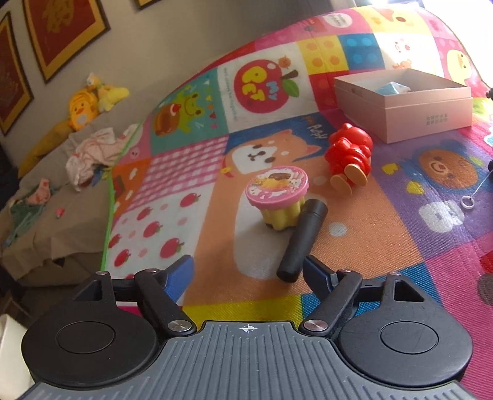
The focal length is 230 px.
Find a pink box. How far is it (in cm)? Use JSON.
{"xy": [421, 106], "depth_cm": 22.6}
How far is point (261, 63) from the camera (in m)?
0.45
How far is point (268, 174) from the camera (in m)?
0.21
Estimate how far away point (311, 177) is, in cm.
26.6
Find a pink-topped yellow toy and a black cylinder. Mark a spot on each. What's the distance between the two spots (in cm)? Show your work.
Pink-topped yellow toy: at (278, 190), depth ≈ 19.0 cm
Black cylinder: at (314, 213), depth ≈ 18.3 cm
Offset in the image plane ≈ 3.4 cm
Depth offset = 19.0 - 18.3 = 0.7 cm
Distance = √(offset in the image plane² + depth offset²) = √(3.4² + 0.7²) = 3.5 cm
